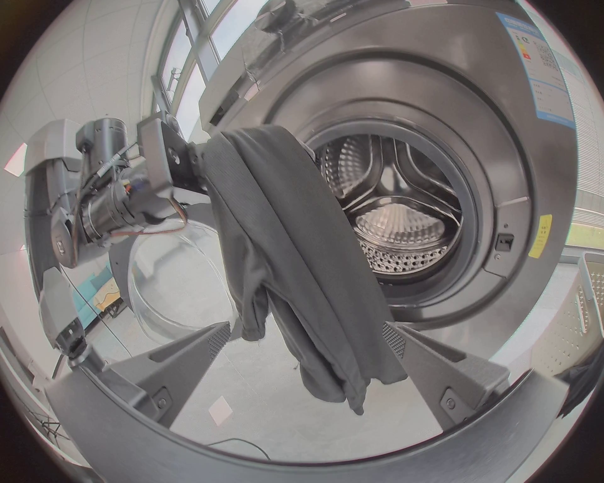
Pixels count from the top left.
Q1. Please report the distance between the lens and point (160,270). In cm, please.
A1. 30.1 cm

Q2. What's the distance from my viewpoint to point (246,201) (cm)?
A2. 11.1 cm

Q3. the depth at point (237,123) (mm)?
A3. 244 mm

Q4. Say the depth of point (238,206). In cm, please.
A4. 11.0 cm

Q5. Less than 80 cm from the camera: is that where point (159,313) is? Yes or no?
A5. Yes

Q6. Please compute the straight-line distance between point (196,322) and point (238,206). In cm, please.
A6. 42.6 cm

